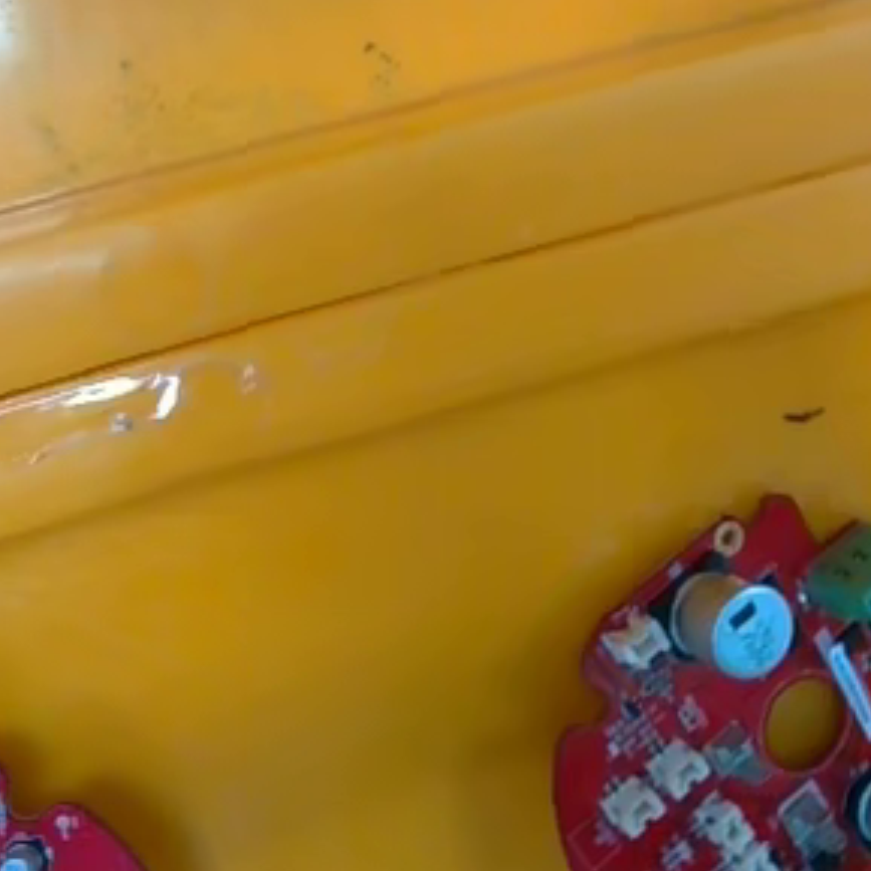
[INFO] the silver capacitor at pixel (736, 628) width estimate: 0.8 inches.
